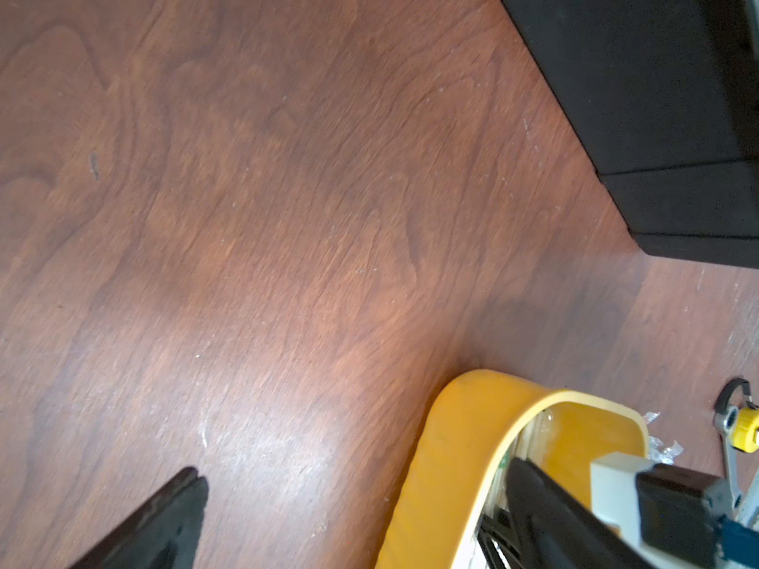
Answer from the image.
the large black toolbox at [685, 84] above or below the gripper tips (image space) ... Above.
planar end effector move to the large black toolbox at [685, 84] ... Right 16 cm, then up 10 cm.
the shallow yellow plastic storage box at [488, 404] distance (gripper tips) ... 11 cm.
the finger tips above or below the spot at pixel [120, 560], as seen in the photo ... Above.
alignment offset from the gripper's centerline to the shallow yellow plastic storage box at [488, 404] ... Right 7 cm, then down 5 cm.
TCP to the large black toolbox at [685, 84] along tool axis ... 12 cm.
